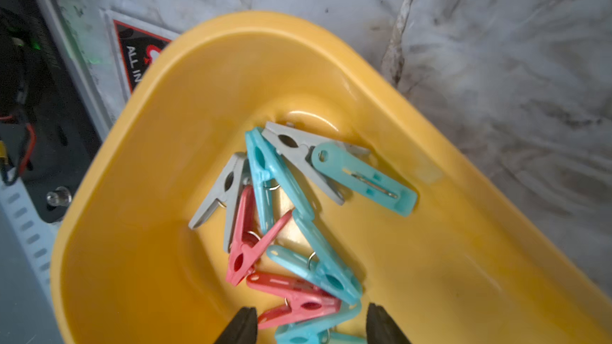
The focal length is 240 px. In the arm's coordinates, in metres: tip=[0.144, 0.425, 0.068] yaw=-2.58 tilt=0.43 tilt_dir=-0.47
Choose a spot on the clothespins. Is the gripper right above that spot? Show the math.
Clothespins: at (323, 249)
Spot straight below the gripper: (328, 278)
Error right in the image ≈ -0.003 m
Error up in the image ≈ 0.015 m
Image right, in the arm's axes = (cos(yaw), sin(yaw)) = (cos(-2.58), sin(-2.58)) = (-0.846, -0.533)
Image up, in the arm's axes = (-sin(yaw), cos(yaw)) = (0.533, -0.846)
Move = error right × image right + error up × image up = -0.003 × (-0.846, -0.533) + 0.015 × (0.533, -0.846) = (0.011, -0.011) m
Goal = tip + move = (0.144, 0.425) + (0.011, -0.011) = (0.155, 0.414) m
Distance to move = √(0.011² + (-0.011)²) = 0.016 m
Lined up (within 0.02 m)? 0.016 < 0.02, so yes
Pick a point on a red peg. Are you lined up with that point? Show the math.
Red peg: at (294, 300)
Spot straight below the gripper: (328, 278)
Error right in the image ≈ -0.020 m
Error up in the image ≈ -0.015 m
Image right, in the arm's axes = (cos(yaw), sin(yaw)) = (cos(-2.58), sin(-2.58)) = (-0.846, -0.533)
Image up, in the arm's axes = (-sin(yaw), cos(yaw)) = (0.533, -0.846)
Move = error right × image right + error up × image up = -0.020 × (-0.846, -0.533) + (-0.015) × (0.533, -0.846) = (0.009, 0.023) m
Goal = tip + move = (0.144, 0.425) + (0.009, 0.023) = (0.153, 0.448) m
Distance to move = √(0.009² + 0.023²) = 0.025 m
Lined up (within 0.02 m)? 0.025 ≥ 0.02, so no
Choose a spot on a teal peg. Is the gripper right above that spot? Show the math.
Teal peg: at (320, 340)
Spot straight below the gripper: (328, 278)
Error right in the image ≈ -0.005 m
Error up in the image ≈ -0.037 m
Image right, in the arm's axes = (cos(yaw), sin(yaw)) = (cos(-2.58), sin(-2.58)) = (-0.846, -0.533)
Image up, in the arm's axes = (-sin(yaw), cos(yaw)) = (0.533, -0.846)
Move = error right × image right + error up × image up = -0.005 × (-0.846, -0.533) + (-0.037) × (0.533, -0.846) = (-0.015, 0.034) m
Goal = tip + move = (0.144, 0.425) + (-0.015, 0.034) = (0.129, 0.459) m
Distance to move = √((-0.015)² + 0.034²) = 0.037 m
Lined up (within 0.02 m)? 0.037 ≥ 0.02, so no
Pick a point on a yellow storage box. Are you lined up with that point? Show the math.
Yellow storage box: at (144, 193)
Spot straight below the gripper: (328, 278)
Error right in the image ≈ -0.082 m
Error up in the image ≈ 0.044 m
Image right, in the arm's axes = (cos(yaw), sin(yaw)) = (cos(-2.58), sin(-2.58)) = (-0.846, -0.533)
Image up, in the arm's axes = (-sin(yaw), cos(yaw)) = (0.533, -0.846)
Move = error right × image right + error up × image up = -0.082 × (-0.846, -0.533) + 0.044 × (0.533, -0.846) = (0.093, 0.006) m
Goal = tip + move = (0.144, 0.425) + (0.093, 0.006) = (0.237, 0.431) m
Distance to move = √(0.093² + 0.006²) = 0.093 m
Lined up (within 0.02 m)? 0.093 ≥ 0.02, so no
